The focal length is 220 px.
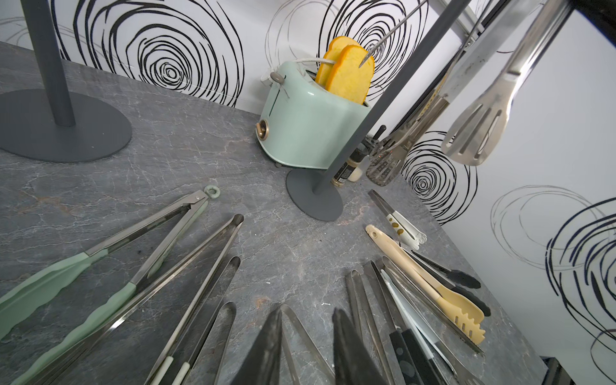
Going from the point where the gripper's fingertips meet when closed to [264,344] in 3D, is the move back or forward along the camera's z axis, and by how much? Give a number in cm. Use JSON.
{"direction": "back", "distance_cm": 2.5}

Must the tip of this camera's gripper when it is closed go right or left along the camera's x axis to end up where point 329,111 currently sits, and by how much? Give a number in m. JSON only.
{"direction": "right", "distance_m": 0.043}

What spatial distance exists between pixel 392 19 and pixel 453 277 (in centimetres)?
61.5

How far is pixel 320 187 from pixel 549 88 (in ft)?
2.089

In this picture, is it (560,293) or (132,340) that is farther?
(560,293)

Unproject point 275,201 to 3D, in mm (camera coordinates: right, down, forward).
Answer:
(-56, 13, 395)

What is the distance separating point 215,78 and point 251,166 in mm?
245

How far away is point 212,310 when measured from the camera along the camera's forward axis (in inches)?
9.53

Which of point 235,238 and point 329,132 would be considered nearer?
point 235,238

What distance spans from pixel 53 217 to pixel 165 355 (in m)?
0.185

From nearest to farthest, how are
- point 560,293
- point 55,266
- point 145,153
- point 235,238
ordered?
point 55,266 < point 235,238 < point 145,153 < point 560,293

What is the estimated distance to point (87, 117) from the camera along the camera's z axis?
31.3 cm

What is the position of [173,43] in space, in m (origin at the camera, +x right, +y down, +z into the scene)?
(-0.266, -0.285, 0.432)

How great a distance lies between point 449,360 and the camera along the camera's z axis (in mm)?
343

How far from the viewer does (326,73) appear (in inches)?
16.83

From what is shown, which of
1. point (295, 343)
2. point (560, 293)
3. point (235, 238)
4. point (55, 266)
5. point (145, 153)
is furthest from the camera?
point (560, 293)

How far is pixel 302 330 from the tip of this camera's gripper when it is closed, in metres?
0.210

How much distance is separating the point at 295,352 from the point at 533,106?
0.788 meters

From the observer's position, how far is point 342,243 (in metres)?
0.414

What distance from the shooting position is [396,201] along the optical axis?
2.079 feet

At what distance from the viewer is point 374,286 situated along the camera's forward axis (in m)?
0.376

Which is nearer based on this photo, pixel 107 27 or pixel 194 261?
pixel 194 261

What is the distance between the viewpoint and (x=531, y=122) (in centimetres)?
56.5

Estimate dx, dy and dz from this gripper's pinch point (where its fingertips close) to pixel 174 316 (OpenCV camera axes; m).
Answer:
(-0.136, 0.068, 0.128)

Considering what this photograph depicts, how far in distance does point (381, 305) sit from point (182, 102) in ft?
1.722

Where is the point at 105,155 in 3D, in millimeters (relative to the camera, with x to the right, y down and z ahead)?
(-272, -50, 291)

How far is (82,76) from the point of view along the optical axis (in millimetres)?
360
